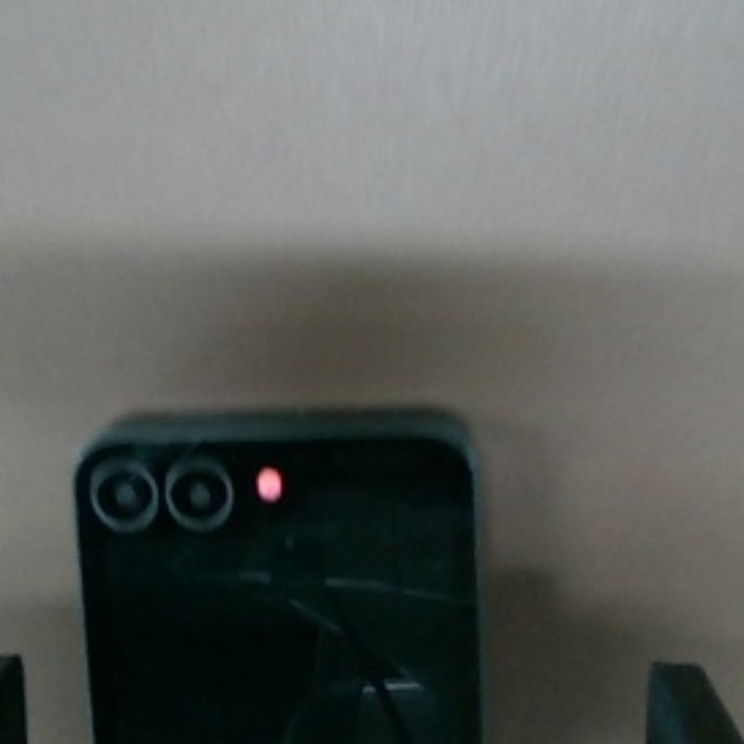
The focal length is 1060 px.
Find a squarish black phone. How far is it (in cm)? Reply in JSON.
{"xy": [287, 636], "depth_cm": 18.1}
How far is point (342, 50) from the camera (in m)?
0.189
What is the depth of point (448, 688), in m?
0.182
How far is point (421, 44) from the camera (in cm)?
18.9
